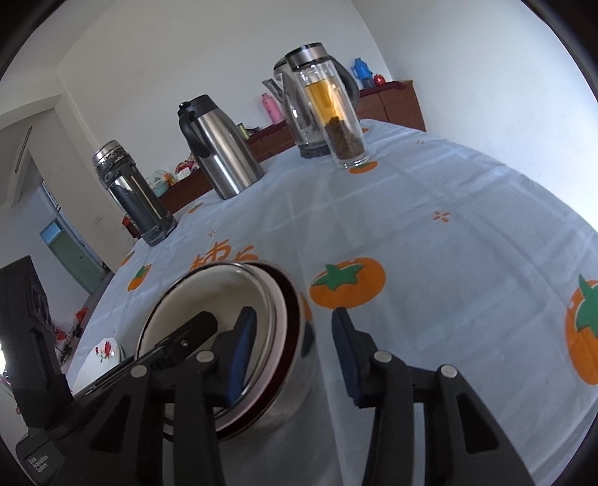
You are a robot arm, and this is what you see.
estimated depth of the spot at pixel x=160, y=307 (inches): 5.8
measured depth of the spot at pixel x=159, y=157 (inches): 88.9
true distance the spot at pixel x=144, y=406 to the spot at pixel x=160, y=307 (inches): 4.3
farther from lens, the spot at pixel x=392, y=325 or the spot at pixel x=345, y=393: spot at pixel x=392, y=325
the spot at pixel x=144, y=406 vs the spot at pixel x=443, y=258 closest: spot at pixel x=144, y=406
camera-to-spot at pixel x=219, y=279 distance (inches): 6.1
measured distance the spot at pixel x=219, y=279 to the spot at pixel x=392, y=325 (inches): 4.8
